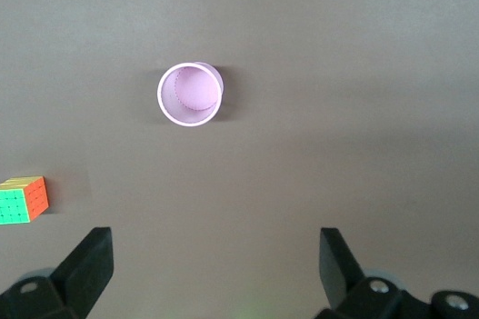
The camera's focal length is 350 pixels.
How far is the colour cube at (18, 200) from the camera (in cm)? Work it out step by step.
Actual size ≈ 7.7 cm
Edge pixels: (14, 178), (22, 222)
Size in pixels = √((22 − 14)² + (222 − 178)²) = 45 px
Depth = focal length × actual size ÷ size in pixels = 350 × 7.7 ÷ 45 = 59.9 cm
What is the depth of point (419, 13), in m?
0.56
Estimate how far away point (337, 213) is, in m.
0.62
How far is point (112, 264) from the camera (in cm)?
15.3
